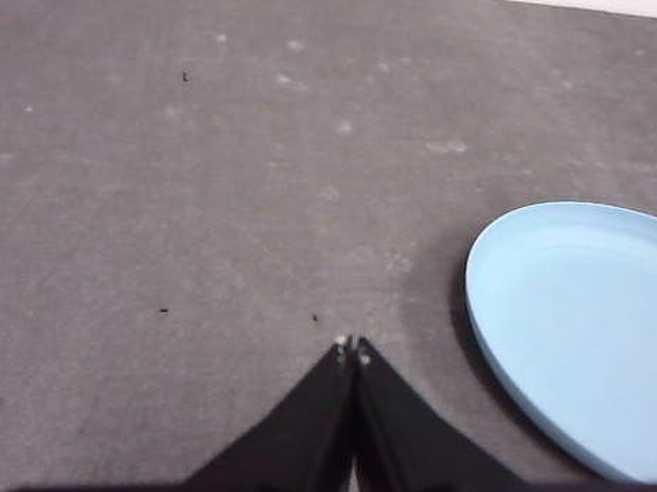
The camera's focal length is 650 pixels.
The camera sees point 246,157 at a depth of 425 mm.
From the lens, point 200,243 is about 353 mm away.
Point 487,303 sits 343 mm from the camera.
Weighing point 452,204 against point 53,429 for camera distance, the nearer is point 53,429.
The distance separating point 452,204 and point 300,438 is roughly 344 mm.
Point 559,297 is at a depth of 358 mm.
